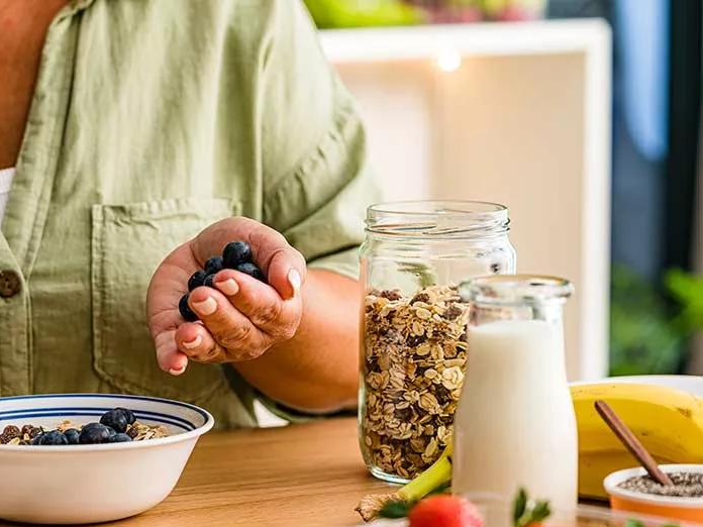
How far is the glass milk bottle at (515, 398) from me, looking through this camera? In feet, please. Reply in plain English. Depth: 3.6 ft.
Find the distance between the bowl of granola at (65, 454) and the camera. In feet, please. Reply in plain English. About 3.8 ft from the camera.
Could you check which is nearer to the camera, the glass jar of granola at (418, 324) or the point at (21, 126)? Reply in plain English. It's the glass jar of granola at (418, 324).
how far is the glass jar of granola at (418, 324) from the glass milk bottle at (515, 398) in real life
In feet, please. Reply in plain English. 0.5 ft
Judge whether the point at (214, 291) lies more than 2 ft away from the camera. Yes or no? yes
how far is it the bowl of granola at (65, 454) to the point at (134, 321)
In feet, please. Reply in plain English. Best guess: 1.1 ft.
